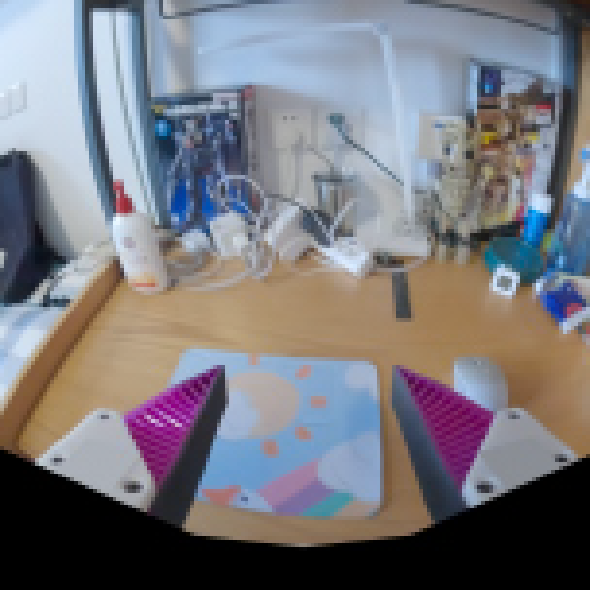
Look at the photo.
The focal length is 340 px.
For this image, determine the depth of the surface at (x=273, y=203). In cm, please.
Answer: In camera coordinates, the surface at (x=273, y=203) has a depth of 68.8 cm.
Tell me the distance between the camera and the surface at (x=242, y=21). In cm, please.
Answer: The surface at (x=242, y=21) sits 46.9 cm from the camera.
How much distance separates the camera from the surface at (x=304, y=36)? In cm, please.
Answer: The image puts the surface at (x=304, y=36) at a depth of 48.0 cm.
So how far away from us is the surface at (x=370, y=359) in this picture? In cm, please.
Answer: The surface at (x=370, y=359) lies at roughly 43.5 cm from the camera.
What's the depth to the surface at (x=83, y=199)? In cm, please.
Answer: The surface at (x=83, y=199) sits 78.3 cm from the camera.
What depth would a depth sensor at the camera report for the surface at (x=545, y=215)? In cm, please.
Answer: The surface at (x=545, y=215) sits 50.2 cm from the camera.
